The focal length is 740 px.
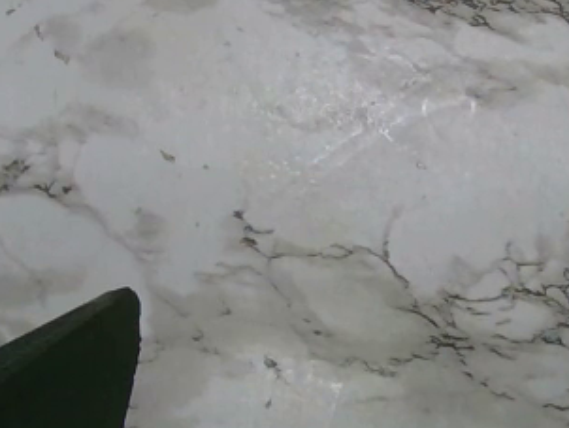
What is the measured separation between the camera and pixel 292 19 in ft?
0.835

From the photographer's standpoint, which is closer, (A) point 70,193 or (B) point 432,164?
(B) point 432,164

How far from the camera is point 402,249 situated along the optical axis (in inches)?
9.76

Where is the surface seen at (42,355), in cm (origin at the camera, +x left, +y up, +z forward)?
(3.5, -2.1, 11.3)

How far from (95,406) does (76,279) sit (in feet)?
0.520

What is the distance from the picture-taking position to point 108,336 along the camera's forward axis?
0.453 feet

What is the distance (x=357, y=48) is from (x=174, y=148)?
74mm

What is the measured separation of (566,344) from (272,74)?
135 mm

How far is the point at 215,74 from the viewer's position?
0.264 metres

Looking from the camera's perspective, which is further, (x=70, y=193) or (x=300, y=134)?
(x=70, y=193)

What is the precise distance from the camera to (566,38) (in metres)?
0.229

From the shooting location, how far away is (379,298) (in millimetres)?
251

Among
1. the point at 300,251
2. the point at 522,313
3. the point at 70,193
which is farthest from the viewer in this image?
the point at 70,193

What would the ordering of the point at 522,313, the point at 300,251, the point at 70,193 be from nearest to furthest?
1. the point at 522,313
2. the point at 300,251
3. the point at 70,193

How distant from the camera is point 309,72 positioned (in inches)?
9.99

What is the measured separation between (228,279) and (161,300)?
2.7cm

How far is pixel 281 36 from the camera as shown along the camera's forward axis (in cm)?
25.6

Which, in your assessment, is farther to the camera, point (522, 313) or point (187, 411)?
point (187, 411)

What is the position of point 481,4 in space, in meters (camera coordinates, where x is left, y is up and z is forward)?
(-0.064, 0.069, 0.236)

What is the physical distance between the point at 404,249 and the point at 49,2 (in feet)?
0.512

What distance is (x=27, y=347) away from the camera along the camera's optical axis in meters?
0.115

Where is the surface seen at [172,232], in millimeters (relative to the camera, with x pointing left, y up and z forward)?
(39, -7, 272)

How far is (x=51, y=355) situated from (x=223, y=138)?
0.514 ft
